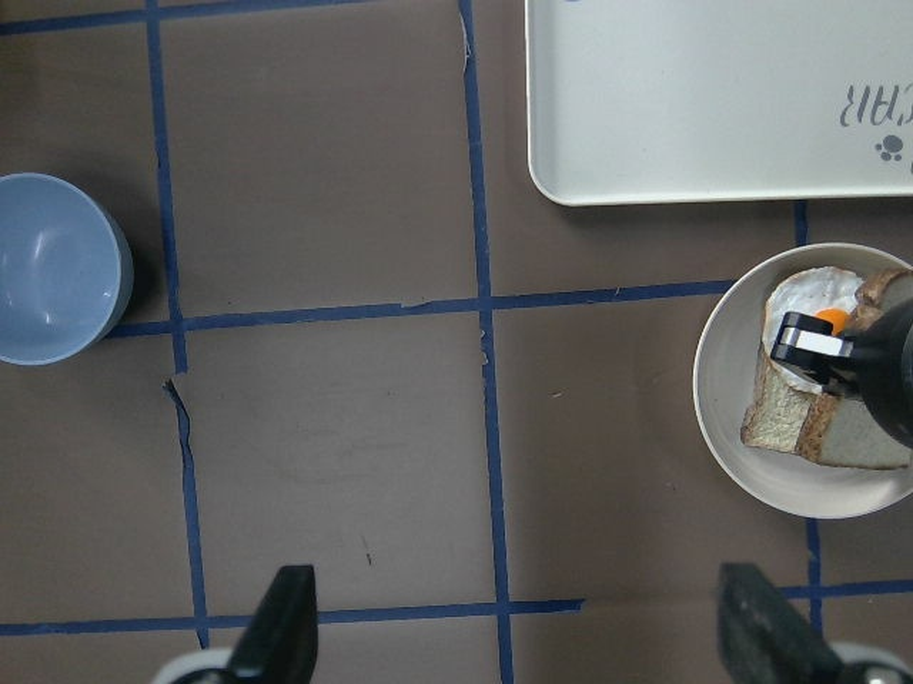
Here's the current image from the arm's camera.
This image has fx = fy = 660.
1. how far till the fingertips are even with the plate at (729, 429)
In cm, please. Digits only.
33.5
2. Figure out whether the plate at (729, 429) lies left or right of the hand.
right
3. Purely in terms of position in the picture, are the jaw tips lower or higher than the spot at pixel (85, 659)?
higher
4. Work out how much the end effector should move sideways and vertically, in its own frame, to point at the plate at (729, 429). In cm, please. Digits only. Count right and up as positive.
[18.7, -4.4]
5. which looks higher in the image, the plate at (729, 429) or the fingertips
the plate at (729, 429)
